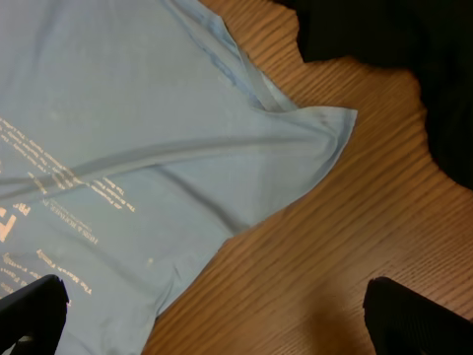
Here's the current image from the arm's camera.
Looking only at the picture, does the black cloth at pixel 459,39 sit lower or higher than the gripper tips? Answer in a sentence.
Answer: The black cloth at pixel 459,39 is higher in the picture.
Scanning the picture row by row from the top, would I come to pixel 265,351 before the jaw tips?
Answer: No.
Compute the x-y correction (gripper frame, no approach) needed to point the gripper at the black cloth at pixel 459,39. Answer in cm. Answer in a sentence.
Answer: Move the gripper 20.0 cm to the right and 6.5 cm up.
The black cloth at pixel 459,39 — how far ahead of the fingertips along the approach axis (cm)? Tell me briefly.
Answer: Something like 21.3 cm.
